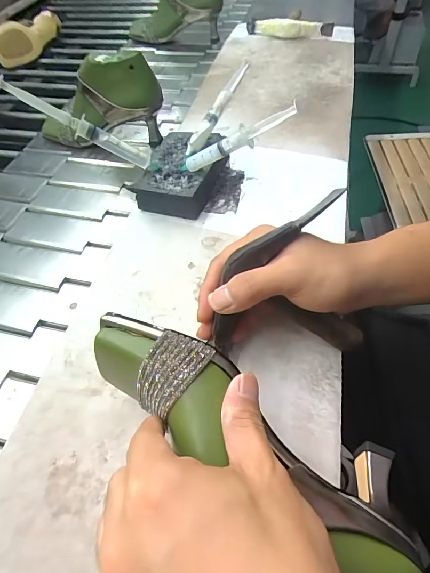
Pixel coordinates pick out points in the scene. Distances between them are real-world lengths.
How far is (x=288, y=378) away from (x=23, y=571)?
224 millimetres

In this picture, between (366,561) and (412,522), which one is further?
(412,522)

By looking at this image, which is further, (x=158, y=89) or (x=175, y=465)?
(x=158, y=89)

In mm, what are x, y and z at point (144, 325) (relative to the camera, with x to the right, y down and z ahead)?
(-45, 25, 230)

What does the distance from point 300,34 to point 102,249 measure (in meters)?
0.617

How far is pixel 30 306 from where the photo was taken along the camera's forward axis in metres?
0.427

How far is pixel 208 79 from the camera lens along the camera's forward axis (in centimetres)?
65.5

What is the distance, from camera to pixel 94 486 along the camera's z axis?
25.6cm

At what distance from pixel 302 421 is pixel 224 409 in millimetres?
108

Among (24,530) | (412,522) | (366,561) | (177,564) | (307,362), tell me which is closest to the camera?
(177,564)

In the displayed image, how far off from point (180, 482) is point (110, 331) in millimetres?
114

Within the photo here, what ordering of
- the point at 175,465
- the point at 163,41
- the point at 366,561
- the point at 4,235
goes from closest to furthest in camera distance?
1. the point at 175,465
2. the point at 366,561
3. the point at 4,235
4. the point at 163,41

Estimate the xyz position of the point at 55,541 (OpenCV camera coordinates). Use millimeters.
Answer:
(-107, 170, 235)

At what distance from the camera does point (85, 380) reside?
30.7 cm

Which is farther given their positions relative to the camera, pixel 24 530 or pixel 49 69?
pixel 49 69

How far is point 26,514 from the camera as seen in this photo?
0.246 metres

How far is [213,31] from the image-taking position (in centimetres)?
90.0

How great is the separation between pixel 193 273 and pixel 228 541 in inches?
10.66

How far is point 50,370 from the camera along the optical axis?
31.3 cm

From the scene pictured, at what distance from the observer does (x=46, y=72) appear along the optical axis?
879 mm

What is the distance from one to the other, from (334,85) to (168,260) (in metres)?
0.460

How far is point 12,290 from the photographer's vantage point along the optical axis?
1.460 feet

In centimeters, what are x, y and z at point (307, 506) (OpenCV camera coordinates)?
(4.1, 9.6, 15.6)
